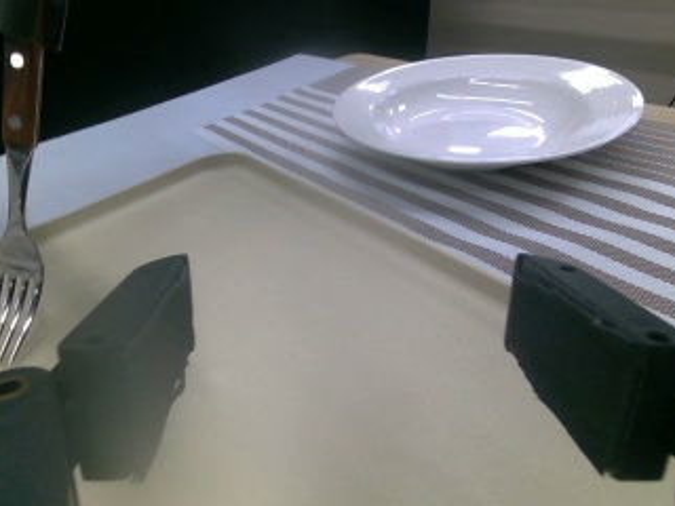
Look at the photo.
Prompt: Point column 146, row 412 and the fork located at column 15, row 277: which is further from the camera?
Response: That's the fork located at column 15, row 277.

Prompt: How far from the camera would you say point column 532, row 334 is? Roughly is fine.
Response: About 9 cm.

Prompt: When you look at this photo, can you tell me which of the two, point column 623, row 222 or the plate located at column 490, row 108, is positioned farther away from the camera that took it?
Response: The plate located at column 490, row 108 lies farther out.

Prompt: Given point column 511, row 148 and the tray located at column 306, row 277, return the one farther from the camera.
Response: I'd go with point column 511, row 148.

